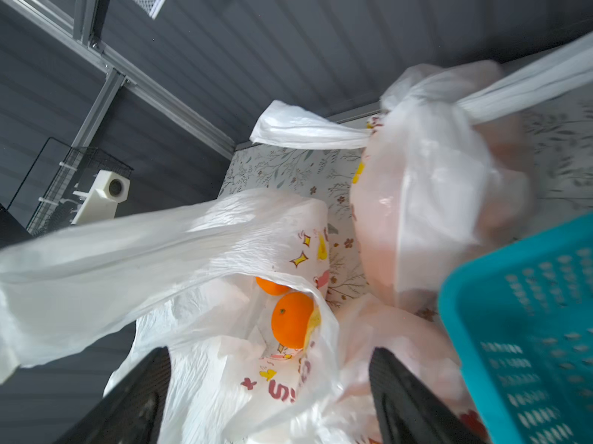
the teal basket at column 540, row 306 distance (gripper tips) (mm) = 258
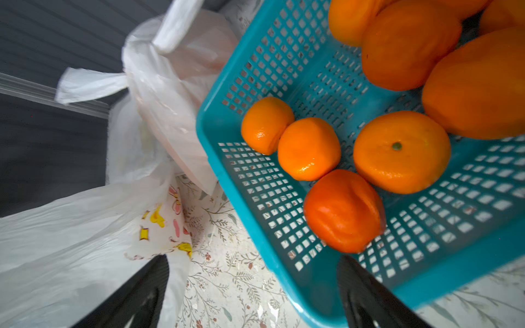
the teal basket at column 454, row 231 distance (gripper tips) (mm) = 130
